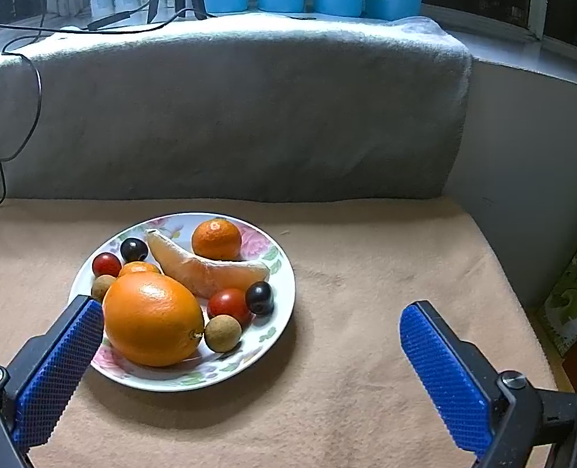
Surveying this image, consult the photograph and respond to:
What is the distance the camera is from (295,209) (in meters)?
0.396

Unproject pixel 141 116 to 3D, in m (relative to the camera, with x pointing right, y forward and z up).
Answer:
(-0.149, 0.330, 0.119)

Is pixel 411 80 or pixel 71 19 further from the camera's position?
pixel 71 19

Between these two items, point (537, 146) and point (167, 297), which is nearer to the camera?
point (167, 297)

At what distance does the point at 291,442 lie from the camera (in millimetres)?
201

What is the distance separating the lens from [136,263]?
27.4 cm

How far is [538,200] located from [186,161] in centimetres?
48.3

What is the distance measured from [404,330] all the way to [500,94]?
35.1 centimetres

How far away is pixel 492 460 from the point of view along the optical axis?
0.163 ft

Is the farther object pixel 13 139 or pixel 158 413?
pixel 13 139

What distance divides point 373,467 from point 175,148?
1.119ft

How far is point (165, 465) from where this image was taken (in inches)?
7.11

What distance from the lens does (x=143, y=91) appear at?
31.2cm

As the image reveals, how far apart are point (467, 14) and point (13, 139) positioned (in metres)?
1.268

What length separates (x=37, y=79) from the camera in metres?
0.286

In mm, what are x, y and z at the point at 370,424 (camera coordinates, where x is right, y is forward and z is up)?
(57, 211, -127)

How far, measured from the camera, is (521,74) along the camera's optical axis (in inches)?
12.46
